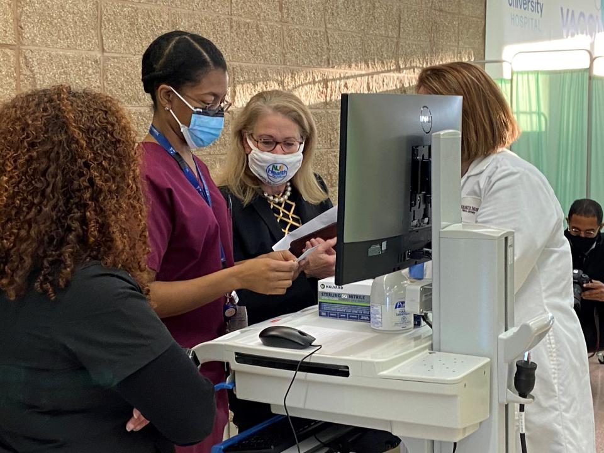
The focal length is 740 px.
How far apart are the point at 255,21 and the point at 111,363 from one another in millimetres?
2631

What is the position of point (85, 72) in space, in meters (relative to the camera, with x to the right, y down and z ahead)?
(-0.80, -0.57, 2.73)

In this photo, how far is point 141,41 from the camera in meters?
2.94

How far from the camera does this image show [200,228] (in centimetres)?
169

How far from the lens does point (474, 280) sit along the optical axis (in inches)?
55.4

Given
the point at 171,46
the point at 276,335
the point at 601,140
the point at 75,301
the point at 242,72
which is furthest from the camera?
the point at 601,140

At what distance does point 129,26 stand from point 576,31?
15.9ft

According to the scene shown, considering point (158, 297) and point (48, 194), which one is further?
point (158, 297)

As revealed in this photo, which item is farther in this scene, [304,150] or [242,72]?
[242,72]

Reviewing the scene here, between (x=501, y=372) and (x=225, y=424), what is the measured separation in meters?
0.73

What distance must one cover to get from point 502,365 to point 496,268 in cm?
18

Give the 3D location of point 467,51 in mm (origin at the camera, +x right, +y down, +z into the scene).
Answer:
(1154, -1215, 5160)

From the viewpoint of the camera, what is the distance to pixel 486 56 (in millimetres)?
5352

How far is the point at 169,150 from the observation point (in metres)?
1.75

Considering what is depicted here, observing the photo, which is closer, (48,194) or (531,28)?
(48,194)

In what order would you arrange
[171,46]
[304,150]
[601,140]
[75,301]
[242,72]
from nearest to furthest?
[75,301]
[171,46]
[304,150]
[242,72]
[601,140]

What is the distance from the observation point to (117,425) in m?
1.20

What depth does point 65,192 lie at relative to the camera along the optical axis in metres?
1.15

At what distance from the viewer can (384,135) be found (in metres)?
1.40

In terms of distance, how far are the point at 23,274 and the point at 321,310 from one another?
2.51ft

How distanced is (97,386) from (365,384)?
45 cm

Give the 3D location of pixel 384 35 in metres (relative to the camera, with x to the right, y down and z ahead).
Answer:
(0.48, -1.12, 4.35)

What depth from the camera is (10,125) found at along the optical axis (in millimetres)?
1169
